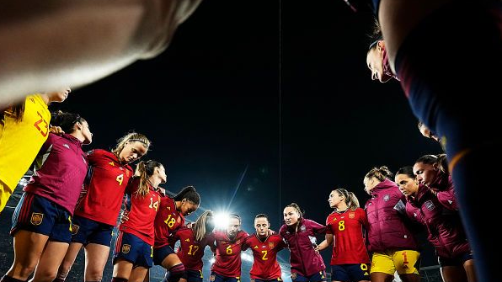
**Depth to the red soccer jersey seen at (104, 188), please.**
2.94 m

